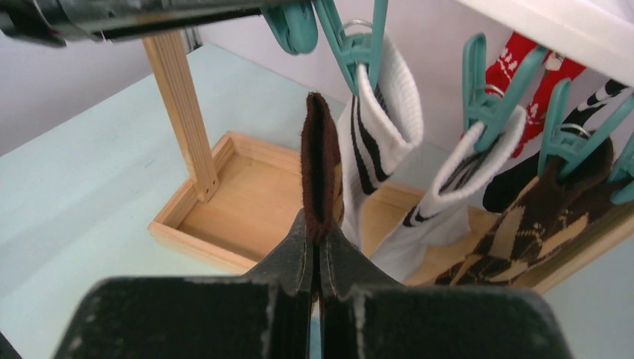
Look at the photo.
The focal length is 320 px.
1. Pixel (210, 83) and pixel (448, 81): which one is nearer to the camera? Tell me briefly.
Pixel (448, 81) is in front.
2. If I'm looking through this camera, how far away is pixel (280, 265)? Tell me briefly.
Somewhere near 83mm.
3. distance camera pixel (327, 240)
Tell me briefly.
Looks like 103mm.
